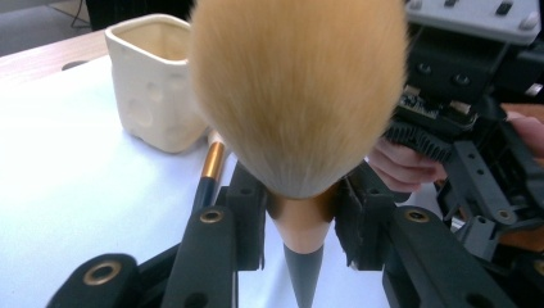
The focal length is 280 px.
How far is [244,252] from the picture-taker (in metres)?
0.080

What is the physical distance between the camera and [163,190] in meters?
0.262

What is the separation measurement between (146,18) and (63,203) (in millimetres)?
183

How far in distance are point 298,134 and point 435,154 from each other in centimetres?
14.0

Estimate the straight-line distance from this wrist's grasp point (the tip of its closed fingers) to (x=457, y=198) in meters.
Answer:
0.106

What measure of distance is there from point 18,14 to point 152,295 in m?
1.697

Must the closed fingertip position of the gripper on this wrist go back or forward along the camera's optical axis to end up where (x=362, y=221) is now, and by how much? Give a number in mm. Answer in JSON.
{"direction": "back", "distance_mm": 38}

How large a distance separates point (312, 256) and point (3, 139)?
30.8cm

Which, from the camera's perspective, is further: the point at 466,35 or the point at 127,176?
the point at 127,176

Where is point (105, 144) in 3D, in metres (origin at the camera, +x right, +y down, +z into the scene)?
(-0.170, -0.010, 0.283)

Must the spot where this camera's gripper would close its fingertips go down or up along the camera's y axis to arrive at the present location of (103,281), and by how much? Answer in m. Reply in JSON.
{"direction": "down", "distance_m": 0.017}

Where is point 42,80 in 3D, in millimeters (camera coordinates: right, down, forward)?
(-271, -88, 327)

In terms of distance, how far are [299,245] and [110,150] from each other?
0.249 metres

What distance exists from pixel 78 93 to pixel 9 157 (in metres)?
0.109

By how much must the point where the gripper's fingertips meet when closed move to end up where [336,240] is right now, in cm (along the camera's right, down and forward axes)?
(5.3, 7.7, 15.8)

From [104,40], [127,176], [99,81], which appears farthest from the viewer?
[104,40]

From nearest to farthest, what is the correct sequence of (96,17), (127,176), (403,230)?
(403,230), (127,176), (96,17)

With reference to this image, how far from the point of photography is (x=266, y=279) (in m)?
0.228

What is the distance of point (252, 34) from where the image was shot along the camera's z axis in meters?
0.049

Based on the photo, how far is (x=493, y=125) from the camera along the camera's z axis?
0.514 feet

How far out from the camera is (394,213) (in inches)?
2.80

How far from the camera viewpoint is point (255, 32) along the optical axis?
4.8 cm

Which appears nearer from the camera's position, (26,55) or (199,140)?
(199,140)

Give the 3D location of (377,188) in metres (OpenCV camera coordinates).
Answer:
(0.029, 0.009, 0.076)

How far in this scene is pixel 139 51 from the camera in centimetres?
22.0

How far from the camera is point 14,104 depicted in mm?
290

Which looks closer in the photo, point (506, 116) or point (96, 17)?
point (506, 116)
